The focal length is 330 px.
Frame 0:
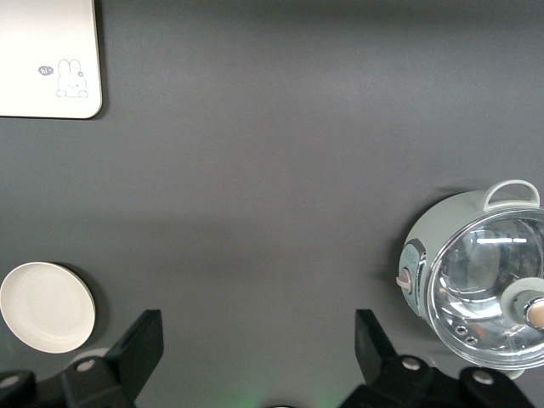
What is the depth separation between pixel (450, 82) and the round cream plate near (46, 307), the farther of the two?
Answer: Approximately 15.4 cm.
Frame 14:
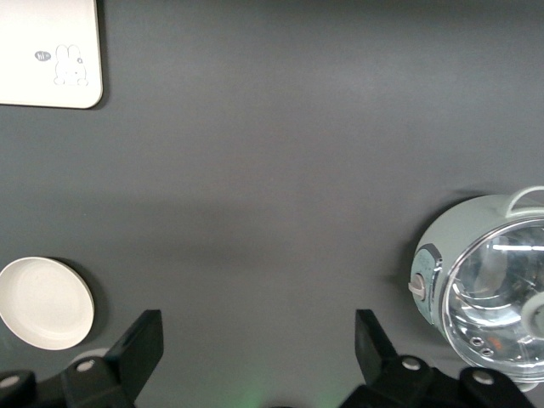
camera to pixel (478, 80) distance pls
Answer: Approximately 49.0 cm.
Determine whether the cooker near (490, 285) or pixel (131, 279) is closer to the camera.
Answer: The cooker near (490, 285).
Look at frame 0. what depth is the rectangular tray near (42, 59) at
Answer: Approximately 56.3 cm.
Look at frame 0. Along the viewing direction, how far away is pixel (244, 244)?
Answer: Approximately 61.1 cm.
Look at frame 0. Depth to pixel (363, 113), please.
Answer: Approximately 54.2 cm.
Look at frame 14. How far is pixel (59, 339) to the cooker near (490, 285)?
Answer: Approximately 81.0 cm.
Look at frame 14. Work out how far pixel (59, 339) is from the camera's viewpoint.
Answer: Approximately 66.0 cm.
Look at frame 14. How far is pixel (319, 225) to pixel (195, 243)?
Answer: Approximately 22.6 cm.
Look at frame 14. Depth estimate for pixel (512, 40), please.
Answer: Approximately 47.3 cm.
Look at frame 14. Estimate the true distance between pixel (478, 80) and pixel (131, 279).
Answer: Approximately 68.2 cm.
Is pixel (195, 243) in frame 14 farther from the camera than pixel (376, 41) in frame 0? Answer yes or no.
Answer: Yes.
